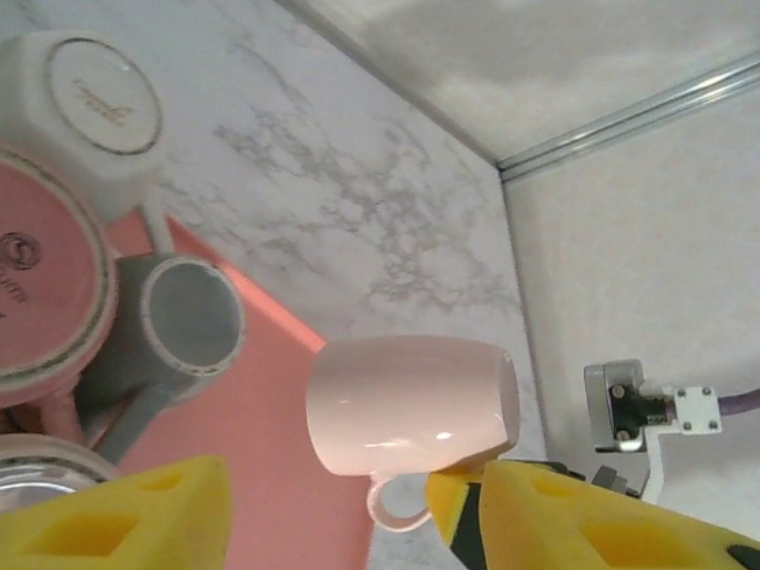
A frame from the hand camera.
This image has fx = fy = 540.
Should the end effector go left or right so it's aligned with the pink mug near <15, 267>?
Left.
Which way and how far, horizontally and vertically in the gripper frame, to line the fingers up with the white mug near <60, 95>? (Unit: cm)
Left by 10.8 centimeters / up by 4.9 centimeters.
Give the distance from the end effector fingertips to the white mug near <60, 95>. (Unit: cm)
17.9 centimeters.
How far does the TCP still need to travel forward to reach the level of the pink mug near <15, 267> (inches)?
3.1 inches.
